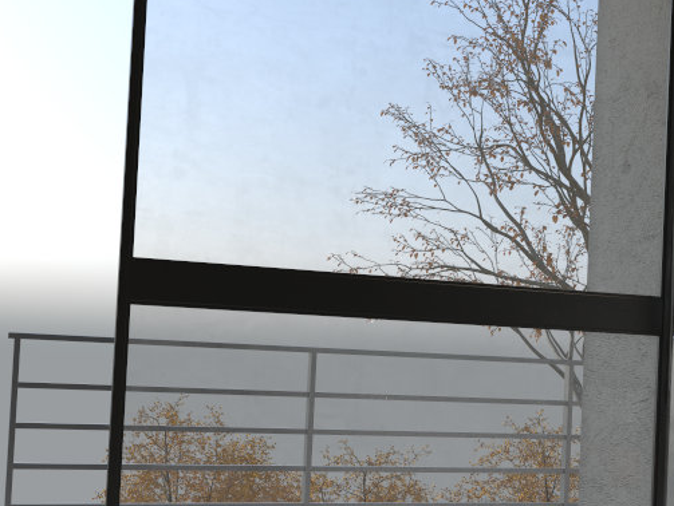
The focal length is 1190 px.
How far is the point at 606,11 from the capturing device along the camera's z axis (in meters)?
7.45

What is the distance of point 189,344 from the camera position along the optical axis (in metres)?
8.52

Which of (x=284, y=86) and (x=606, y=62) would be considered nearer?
(x=284, y=86)

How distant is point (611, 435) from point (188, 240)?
2.78 meters

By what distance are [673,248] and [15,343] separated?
2.29 meters

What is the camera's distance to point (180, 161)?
495cm

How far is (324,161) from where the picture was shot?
490 cm

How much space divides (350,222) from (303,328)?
471 mm

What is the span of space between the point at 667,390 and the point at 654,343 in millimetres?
3909

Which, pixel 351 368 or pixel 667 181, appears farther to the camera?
pixel 351 368

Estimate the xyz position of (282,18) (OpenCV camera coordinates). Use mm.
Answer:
(-223, -979, 5090)

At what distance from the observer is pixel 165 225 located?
16.3 ft

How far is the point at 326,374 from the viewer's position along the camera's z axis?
188 inches

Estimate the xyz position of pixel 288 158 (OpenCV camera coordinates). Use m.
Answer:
(-0.19, -0.39, 4.99)

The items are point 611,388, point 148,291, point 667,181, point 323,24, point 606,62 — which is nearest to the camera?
point 148,291

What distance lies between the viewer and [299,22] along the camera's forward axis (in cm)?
507

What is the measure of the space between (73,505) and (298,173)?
5.34 feet

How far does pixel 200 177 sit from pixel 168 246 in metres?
0.33

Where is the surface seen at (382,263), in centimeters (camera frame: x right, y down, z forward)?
(19, 4, 489)

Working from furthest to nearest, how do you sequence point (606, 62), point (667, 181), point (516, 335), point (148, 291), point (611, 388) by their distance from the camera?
point (606, 62), point (611, 388), point (516, 335), point (667, 181), point (148, 291)

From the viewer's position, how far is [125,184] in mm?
2416

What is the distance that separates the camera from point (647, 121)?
7.09 meters

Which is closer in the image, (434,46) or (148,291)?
(148,291)
